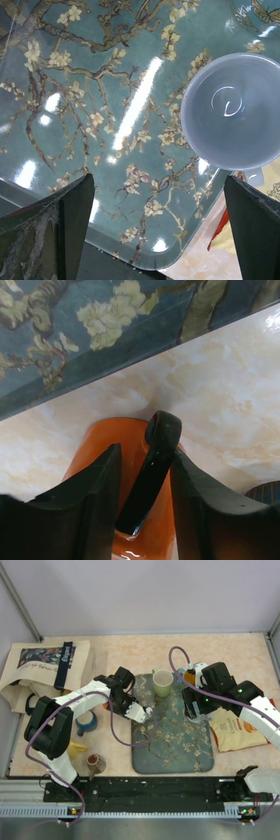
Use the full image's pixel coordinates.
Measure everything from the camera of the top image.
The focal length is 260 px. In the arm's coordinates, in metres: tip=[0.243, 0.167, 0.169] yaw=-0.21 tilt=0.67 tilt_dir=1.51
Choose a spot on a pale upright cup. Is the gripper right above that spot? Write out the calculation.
Pale upright cup: at (240, 111)
Going straight down, the gripper lands at: (177, 136)
Error right in the image: about 0.064 m
Error up in the image: about 0.031 m
Image right, in the arm's axes = (cos(yaw), sin(yaw)) = (cos(-0.21), sin(-0.21)) = (0.978, -0.208)
Image up, in the arm's axes = (-sin(yaw), cos(yaw)) = (0.208, 0.978)
Move = error right * image right + error up * image up = 0.064 * (0.978, -0.208) + 0.031 * (0.208, 0.978) = (0.069, 0.017) m
Goal = tip + move = (0.243, 0.167) + (0.069, 0.017) = (0.312, 0.184) m
Length of the move = sqrt(0.069^2 + 0.017^2) = 0.071 m
Lined up (within 0.02 m)? 0.071 >= 0.02, so no
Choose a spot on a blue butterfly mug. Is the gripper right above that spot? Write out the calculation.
Blue butterfly mug: at (271, 15)
Going straight down, the gripper lands at: (177, 136)
Error right in the image: about 0.071 m
Error up in the image: about 0.103 m
Image right, in the arm's axes = (cos(yaw), sin(yaw)) = (cos(-0.21), sin(-0.21)) = (0.978, -0.208)
Image up, in the arm's axes = (-sin(yaw), cos(yaw)) = (0.208, 0.978)
Move = error right * image right + error up * image up = 0.071 * (0.978, -0.208) + 0.103 * (0.208, 0.978) = (0.091, 0.086) m
Goal = tip + move = (0.243, 0.167) + (0.091, 0.086) = (0.334, 0.253) m
Length of the move = sqrt(0.091^2 + 0.086^2) = 0.125 m
Lined up (within 0.02 m)? 0.125 >= 0.02, so no
